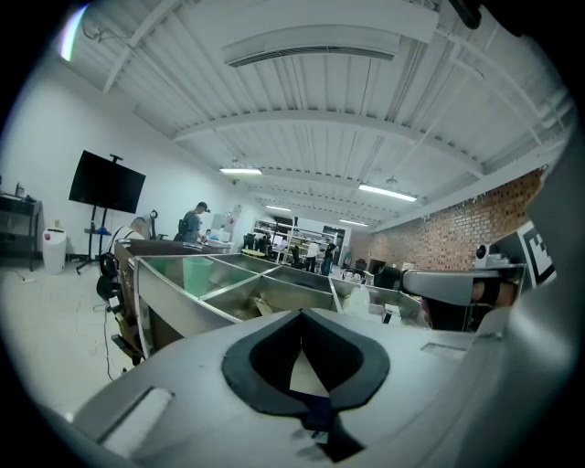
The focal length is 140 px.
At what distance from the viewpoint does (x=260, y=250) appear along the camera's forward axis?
445.5cm

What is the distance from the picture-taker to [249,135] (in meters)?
2.150

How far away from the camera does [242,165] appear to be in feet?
11.137

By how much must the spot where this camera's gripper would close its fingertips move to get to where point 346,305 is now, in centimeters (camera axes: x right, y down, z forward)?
(16.7, 18.5, 30.4)

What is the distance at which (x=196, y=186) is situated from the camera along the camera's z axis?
299.4 cm

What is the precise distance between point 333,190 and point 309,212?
1.199 meters

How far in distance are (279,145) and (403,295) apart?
110.26 inches

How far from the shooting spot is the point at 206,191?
3.319 metres

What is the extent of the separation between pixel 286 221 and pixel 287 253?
3.734 ft

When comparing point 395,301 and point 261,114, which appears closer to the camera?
point 395,301

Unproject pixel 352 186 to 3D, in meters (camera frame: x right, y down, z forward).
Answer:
(1.312, -1.083, 2.901)

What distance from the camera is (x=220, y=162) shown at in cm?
323.2

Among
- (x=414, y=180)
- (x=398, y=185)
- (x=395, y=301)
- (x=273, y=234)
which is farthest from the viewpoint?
(x=273, y=234)

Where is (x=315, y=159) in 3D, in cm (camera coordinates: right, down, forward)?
(42.4, -149.9, 253.2)

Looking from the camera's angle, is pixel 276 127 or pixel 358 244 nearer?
pixel 276 127

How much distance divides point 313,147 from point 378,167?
4.214 feet

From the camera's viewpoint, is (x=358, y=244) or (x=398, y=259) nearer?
(x=398, y=259)

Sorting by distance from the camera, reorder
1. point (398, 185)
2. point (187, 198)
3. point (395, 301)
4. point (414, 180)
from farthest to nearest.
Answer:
point (187, 198) → point (398, 185) → point (414, 180) → point (395, 301)

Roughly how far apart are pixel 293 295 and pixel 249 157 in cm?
343.4

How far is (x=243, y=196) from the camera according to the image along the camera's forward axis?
4.791 metres

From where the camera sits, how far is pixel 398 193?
2.117 metres

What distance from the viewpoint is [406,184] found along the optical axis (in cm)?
233.4

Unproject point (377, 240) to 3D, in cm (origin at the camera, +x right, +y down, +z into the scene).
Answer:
(289.1, 22.0, 435.1)

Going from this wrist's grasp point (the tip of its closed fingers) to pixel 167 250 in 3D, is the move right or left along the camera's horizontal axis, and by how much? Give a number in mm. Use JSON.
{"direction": "left", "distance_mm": 575}

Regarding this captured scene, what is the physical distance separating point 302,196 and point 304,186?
0.514m

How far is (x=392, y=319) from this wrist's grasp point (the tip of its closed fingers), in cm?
41.4

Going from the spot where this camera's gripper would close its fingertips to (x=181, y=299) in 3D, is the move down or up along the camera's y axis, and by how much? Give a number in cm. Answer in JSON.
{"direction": "down", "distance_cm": 4.1}
